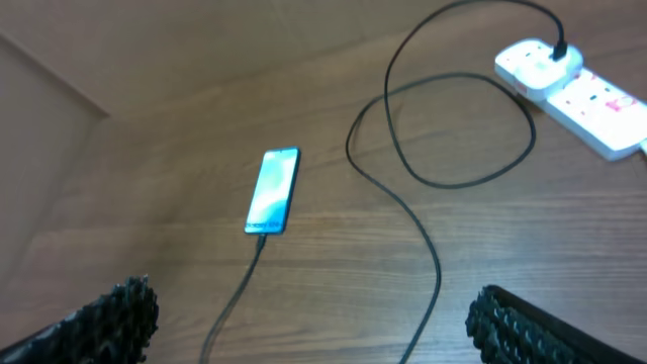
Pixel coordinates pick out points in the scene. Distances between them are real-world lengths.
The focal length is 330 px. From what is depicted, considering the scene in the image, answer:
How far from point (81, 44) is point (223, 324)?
753mm

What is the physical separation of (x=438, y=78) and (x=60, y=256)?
2.907ft

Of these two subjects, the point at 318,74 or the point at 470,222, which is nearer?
the point at 470,222

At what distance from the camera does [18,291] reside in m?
0.745

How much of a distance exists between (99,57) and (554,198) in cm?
98.0

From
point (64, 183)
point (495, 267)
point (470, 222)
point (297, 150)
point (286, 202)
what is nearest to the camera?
point (495, 267)

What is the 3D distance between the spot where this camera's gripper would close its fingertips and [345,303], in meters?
0.347

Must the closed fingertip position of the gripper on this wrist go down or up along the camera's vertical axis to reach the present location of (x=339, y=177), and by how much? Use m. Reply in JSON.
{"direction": "up", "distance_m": 0.040}

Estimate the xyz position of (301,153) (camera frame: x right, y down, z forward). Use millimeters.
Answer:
(-33, -48, 580)

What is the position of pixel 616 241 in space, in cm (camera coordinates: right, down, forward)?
(30.2, 6.2, 33.2)

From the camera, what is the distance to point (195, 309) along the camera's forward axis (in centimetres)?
51.1

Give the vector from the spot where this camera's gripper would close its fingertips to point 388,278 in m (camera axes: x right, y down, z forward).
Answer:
(0.086, 0.088, 0.316)

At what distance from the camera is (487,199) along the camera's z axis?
0.406 meters

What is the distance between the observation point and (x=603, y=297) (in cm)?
31.5

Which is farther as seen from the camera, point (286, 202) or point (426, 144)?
point (286, 202)

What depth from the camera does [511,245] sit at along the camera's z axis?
1.216 feet

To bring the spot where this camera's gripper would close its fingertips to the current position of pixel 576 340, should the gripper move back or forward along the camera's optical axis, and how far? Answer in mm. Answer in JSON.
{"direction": "back", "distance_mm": 32}

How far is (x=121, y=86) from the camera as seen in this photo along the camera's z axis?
889mm

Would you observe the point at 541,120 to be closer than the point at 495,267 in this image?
No

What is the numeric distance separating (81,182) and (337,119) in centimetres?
74.5

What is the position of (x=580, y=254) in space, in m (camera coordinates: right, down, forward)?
(0.272, 0.077, 0.339)

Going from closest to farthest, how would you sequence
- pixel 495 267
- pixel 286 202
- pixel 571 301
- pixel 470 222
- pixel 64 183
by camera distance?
1. pixel 571 301
2. pixel 495 267
3. pixel 470 222
4. pixel 286 202
5. pixel 64 183

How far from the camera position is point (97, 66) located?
32.81 inches

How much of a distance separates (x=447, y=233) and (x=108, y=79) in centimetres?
92.2

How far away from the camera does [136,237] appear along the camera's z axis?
661 mm

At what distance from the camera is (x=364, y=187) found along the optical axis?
49.1cm

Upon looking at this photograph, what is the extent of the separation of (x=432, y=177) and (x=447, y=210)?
5.4 cm
